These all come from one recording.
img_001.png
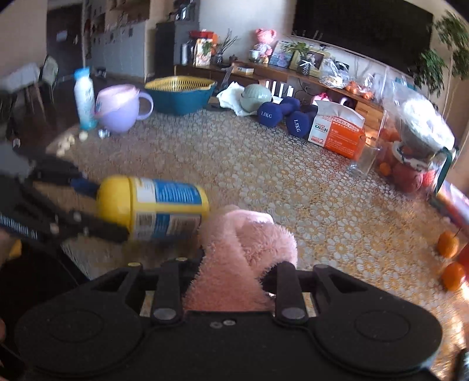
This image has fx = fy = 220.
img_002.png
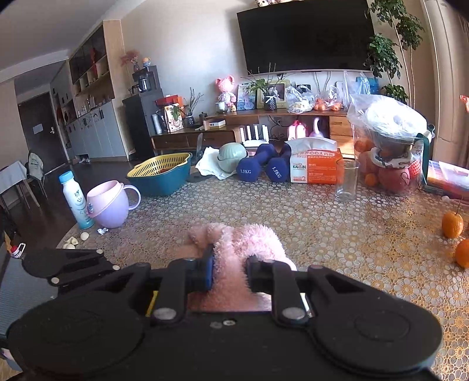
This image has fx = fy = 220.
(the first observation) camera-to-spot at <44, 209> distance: 11.5 centimetres
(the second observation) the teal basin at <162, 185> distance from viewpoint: 53.9 centimetres
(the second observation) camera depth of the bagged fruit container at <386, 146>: 37.1 centimetres
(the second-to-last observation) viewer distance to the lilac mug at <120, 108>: 37.6 centimetres
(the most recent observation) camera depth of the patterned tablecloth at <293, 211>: 41.9 centimetres
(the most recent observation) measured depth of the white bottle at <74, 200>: 44.8 centimetres
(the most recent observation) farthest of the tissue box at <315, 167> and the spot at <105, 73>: the spot at <105, 73>
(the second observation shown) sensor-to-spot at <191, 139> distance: 217.0 centimetres
